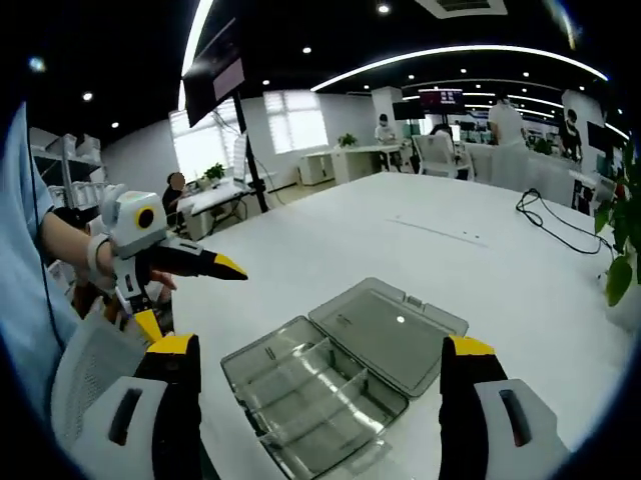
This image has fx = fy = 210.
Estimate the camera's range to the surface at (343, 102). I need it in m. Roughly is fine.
5.04 metres.
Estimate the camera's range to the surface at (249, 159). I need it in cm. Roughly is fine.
92 centimetres.
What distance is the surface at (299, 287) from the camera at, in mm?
365 millimetres.
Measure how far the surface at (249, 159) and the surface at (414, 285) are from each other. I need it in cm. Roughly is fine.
91 centimetres.
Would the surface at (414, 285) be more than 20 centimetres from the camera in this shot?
Yes.
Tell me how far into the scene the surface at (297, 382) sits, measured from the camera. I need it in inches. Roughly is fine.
8 inches.
